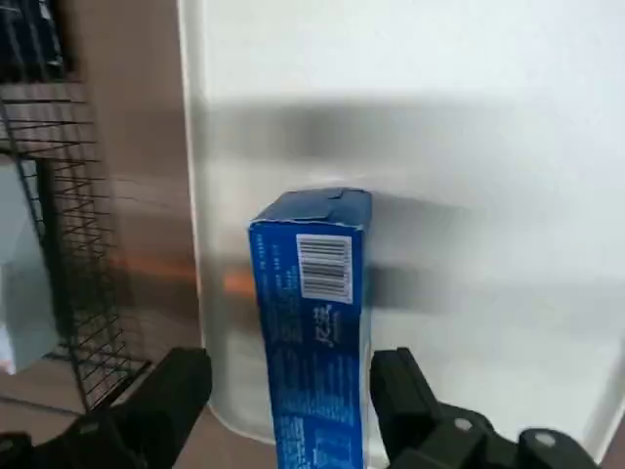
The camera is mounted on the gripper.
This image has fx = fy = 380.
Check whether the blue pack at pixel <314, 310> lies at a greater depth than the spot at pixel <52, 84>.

No.

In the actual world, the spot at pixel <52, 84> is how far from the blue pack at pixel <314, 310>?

~8.9 inches.

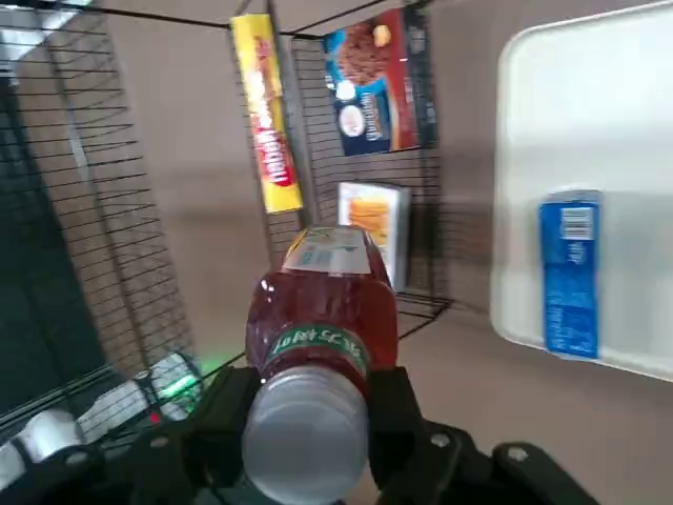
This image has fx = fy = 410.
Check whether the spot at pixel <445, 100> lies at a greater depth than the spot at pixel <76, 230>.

No.

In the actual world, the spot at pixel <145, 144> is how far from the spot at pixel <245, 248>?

~15.3 inches.

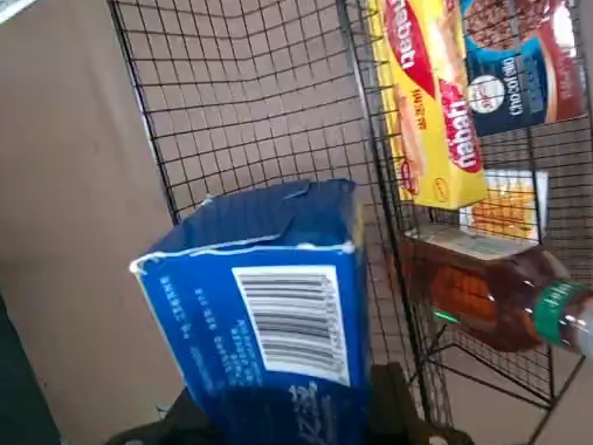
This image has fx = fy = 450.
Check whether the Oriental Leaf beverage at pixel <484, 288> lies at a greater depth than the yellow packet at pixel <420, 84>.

No.

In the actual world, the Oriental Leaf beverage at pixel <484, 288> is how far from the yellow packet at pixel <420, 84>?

~6.9 inches.

